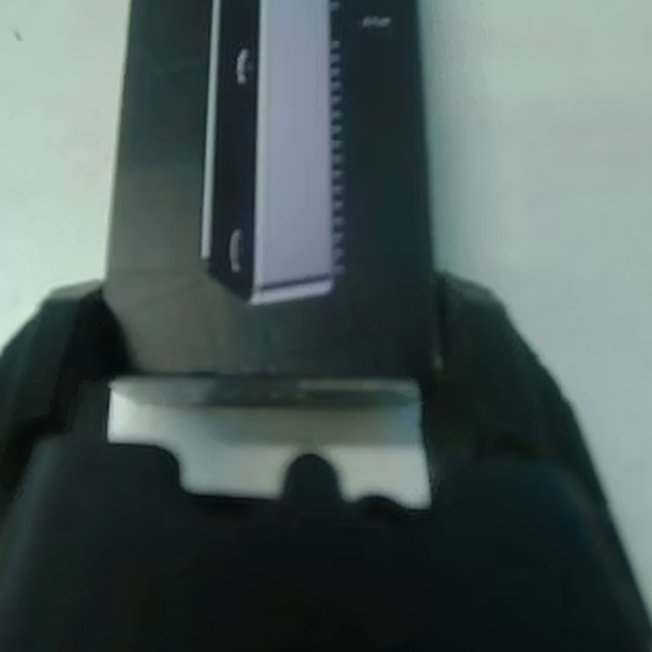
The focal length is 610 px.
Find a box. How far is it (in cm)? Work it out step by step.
Location: (271, 275)
Endpoints: (121, 128), (422, 119)
Span in pixels = √((422 − 121)² + (128 − 119)²) = 301 px
Physical span ≈ 5.5 cm
Distance = focal length × physical span / span in pixels = 610 × 5.5 / 301 = 11.1 cm
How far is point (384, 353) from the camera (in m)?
0.097
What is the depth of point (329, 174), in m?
0.106
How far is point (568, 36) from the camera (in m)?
0.141
